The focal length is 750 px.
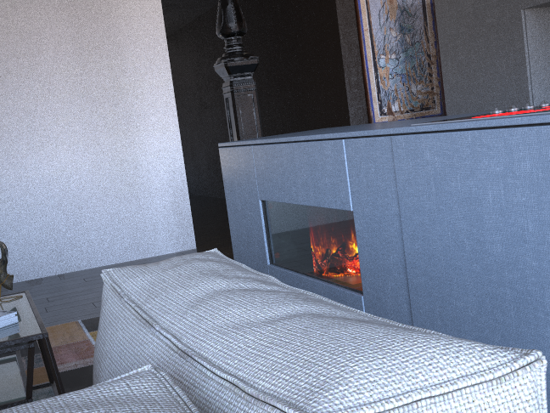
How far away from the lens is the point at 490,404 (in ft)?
2.32

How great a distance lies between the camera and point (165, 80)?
5.84 metres

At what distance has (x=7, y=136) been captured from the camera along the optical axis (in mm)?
5422

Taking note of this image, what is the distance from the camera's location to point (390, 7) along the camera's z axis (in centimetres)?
650

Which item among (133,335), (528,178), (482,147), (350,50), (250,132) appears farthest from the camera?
(350,50)

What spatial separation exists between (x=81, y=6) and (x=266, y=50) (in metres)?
2.69

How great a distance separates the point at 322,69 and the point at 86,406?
6.27 metres

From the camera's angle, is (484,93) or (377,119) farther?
(377,119)

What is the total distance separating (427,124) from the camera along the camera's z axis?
7.07ft

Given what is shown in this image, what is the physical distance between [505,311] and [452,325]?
0.25 meters

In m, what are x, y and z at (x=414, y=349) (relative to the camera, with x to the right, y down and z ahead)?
(0.14, 0.14, 0.74)

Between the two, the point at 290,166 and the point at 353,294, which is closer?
the point at 353,294

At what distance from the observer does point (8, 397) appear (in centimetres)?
224

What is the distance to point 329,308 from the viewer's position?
99 centimetres

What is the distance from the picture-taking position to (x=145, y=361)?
1.07 m

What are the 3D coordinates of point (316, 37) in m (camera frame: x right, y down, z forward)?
(0.37, -1.52, 6.80)

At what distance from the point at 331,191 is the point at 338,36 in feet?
13.1

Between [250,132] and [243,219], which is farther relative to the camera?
[250,132]

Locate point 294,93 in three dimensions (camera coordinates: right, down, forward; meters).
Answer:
(0.19, -1.11, 7.44)

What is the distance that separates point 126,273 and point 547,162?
0.95m

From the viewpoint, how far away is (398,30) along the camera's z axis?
6545mm

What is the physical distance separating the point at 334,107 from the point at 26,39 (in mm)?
2681

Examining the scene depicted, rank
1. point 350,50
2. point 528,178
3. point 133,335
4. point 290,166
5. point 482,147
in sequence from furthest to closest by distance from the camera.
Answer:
point 350,50
point 290,166
point 482,147
point 528,178
point 133,335
